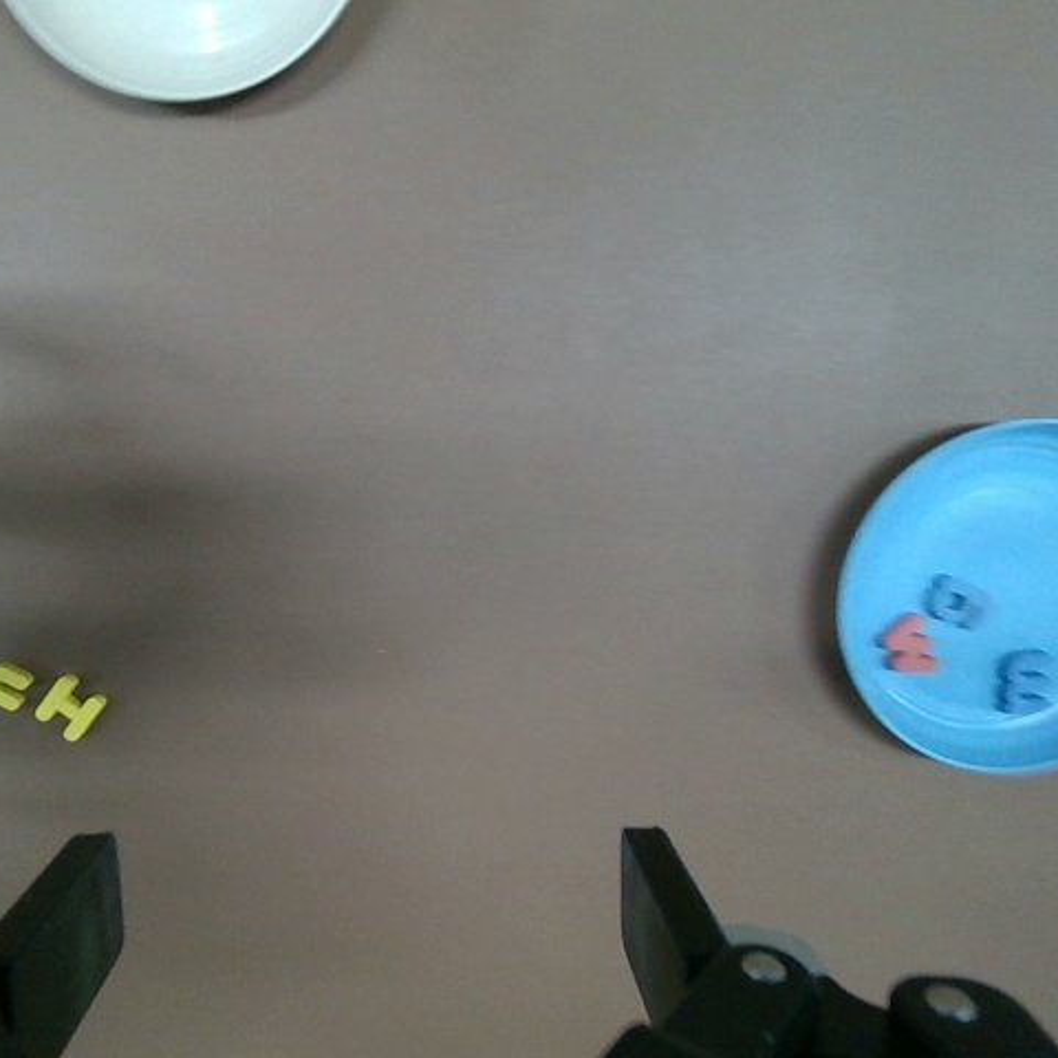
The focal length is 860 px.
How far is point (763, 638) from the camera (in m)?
0.490
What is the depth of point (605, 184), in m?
0.453
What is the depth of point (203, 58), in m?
0.437
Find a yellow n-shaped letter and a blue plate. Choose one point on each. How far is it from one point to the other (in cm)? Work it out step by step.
Yellow n-shaped letter: at (5, 684), depth: about 49.9 cm
Blue plate: at (984, 583), depth: about 47.7 cm
Difference in the image plane: about 56.6 cm
Depth difference = 49.9 - 47.7 = 2.2 cm
Straight-line distance = sqrt(difference in the image plane^2 + depth difference^2) = sqrt(56.6^2 + 2.2^2) = 56.6 cm
